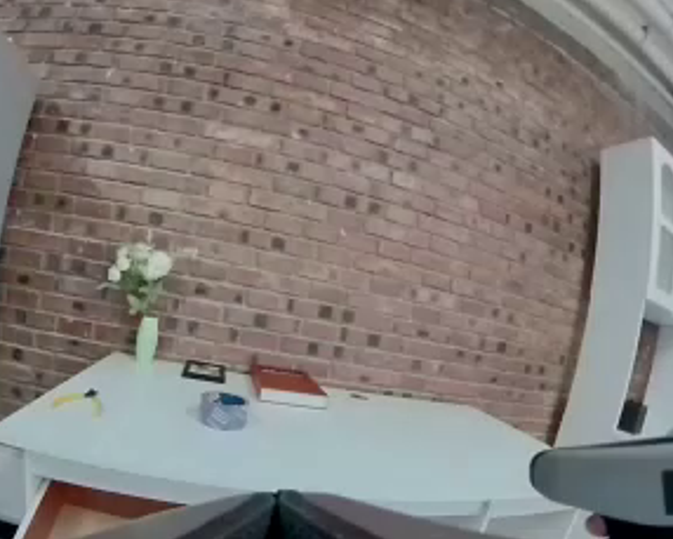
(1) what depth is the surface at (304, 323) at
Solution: About 103.5 cm
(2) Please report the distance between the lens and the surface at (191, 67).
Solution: About 94.2 cm
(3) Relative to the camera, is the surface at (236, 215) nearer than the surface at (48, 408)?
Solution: Nope
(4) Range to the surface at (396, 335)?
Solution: About 113.8 cm
